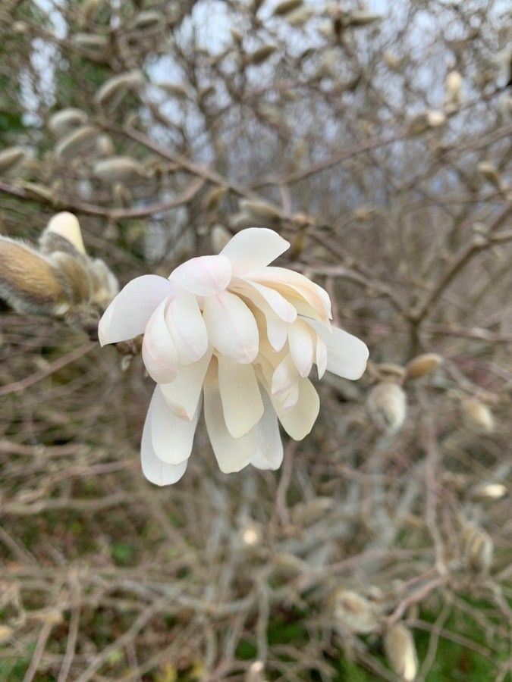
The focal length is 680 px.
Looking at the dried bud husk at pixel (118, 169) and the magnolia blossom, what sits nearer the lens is the magnolia blossom.
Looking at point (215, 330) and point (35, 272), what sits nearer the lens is point (215, 330).
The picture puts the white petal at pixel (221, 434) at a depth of 8 inches.
